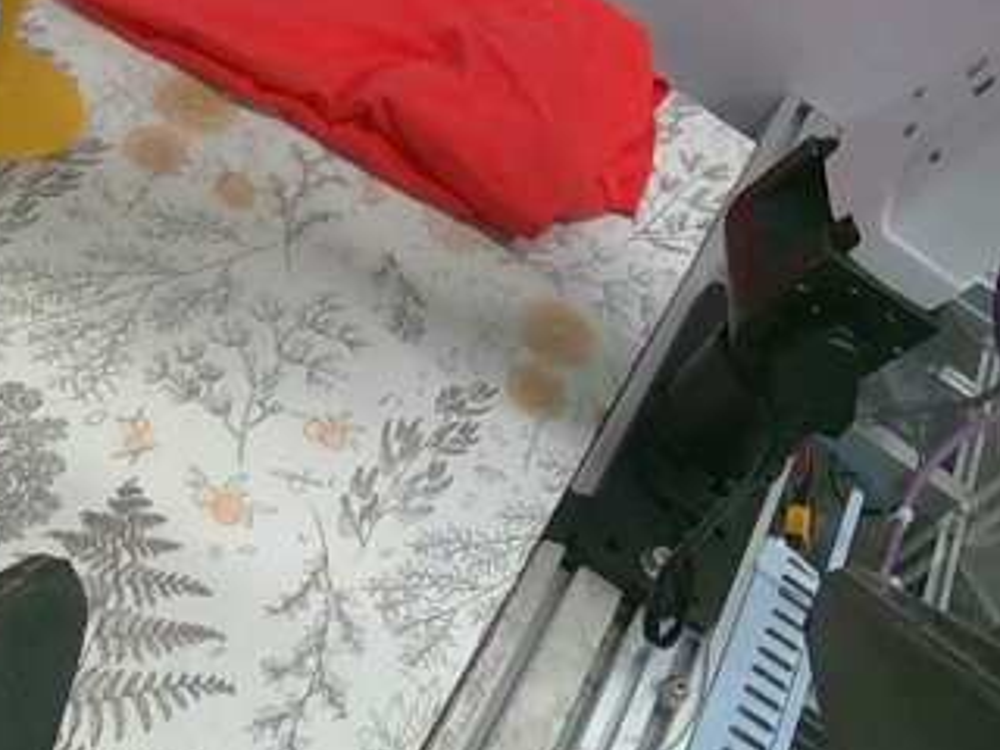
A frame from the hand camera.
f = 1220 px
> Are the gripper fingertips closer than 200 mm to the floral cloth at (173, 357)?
No.
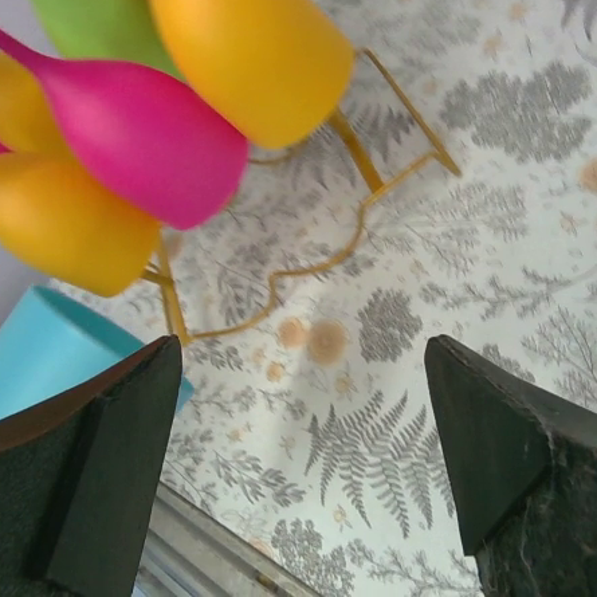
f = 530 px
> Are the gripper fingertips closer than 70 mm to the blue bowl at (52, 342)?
No.
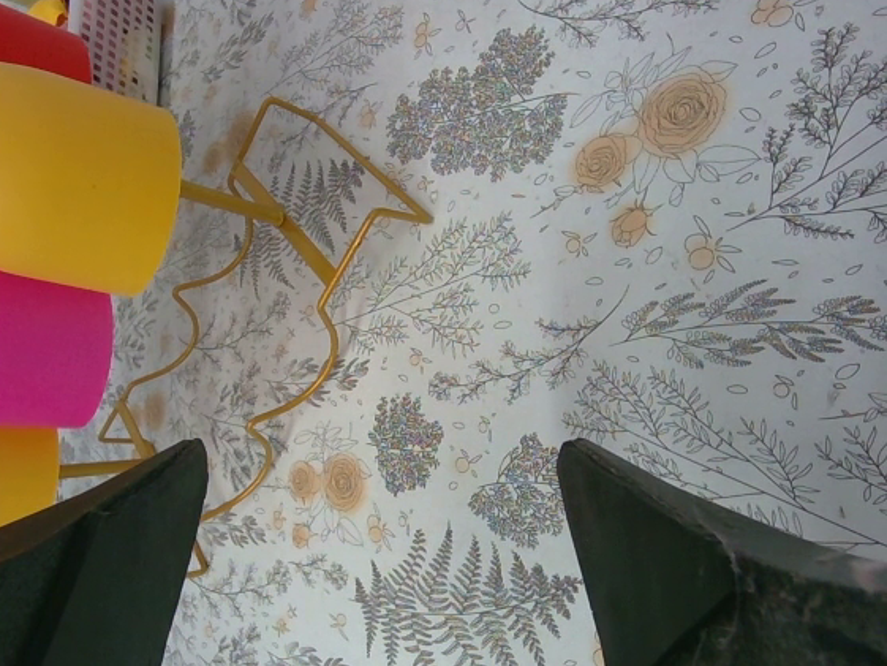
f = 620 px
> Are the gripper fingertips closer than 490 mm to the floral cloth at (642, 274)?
Yes.
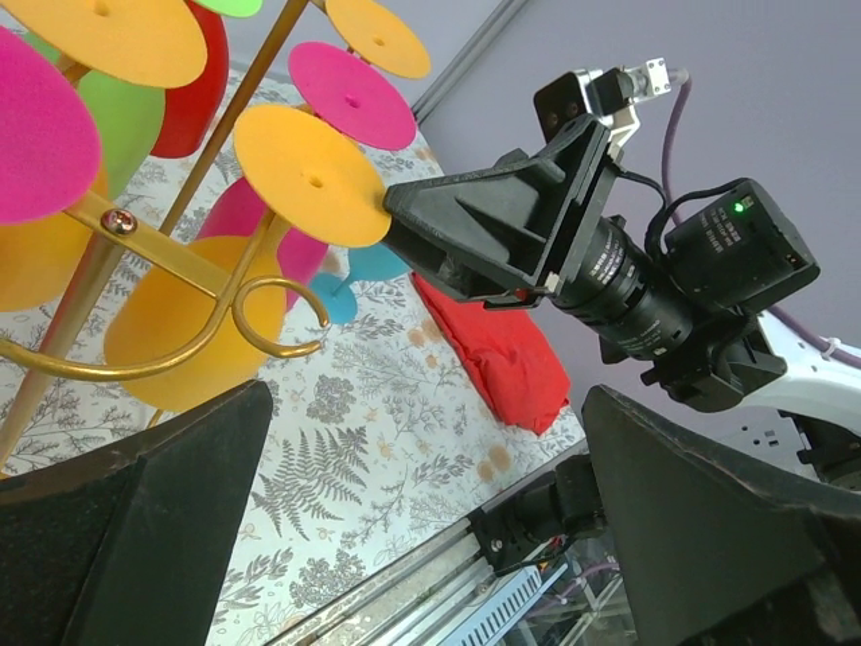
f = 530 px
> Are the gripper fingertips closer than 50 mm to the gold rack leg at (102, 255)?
No.
